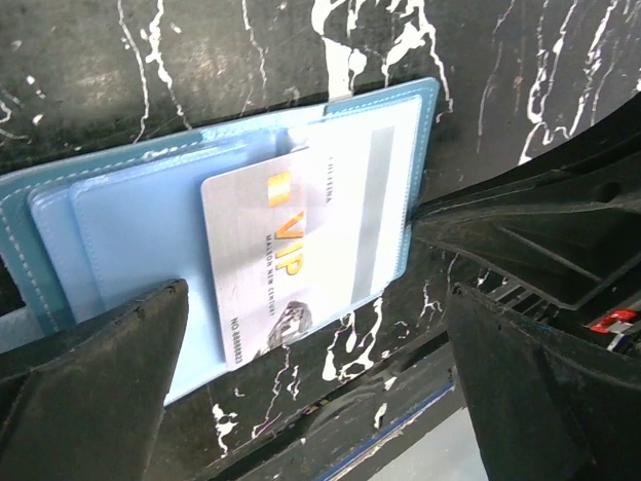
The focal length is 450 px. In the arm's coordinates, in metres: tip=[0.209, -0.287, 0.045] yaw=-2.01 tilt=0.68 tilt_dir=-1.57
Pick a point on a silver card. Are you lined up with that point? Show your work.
Silver card: pixel (289, 255)
Going straight down, the gripper lands at: (271, 251)
Offset right in the picture ≈ 0.008 m
Offset up in the picture ≈ -0.005 m
Picture right, in the arm's axes = (cos(yaw), sin(yaw)) = (cos(-2.01), sin(-2.01)) = (-0.425, -0.905)
Picture up, in the arm's axes = (-sin(yaw), cos(yaw)) = (0.905, -0.425)
Move = offset right × picture right + offset up × picture up = 0.008 × (-0.425, -0.905) + (-0.005) × (0.905, -0.425) = (-0.008, -0.005) m
Target = tip + move = (0.209, -0.287) + (-0.008, -0.005) = (0.201, -0.292) m
Length of the move = √((-0.008)² + (-0.005)²) = 0.009 m
Lined up (within 0.02 m)? 0.009 < 0.02, so yes
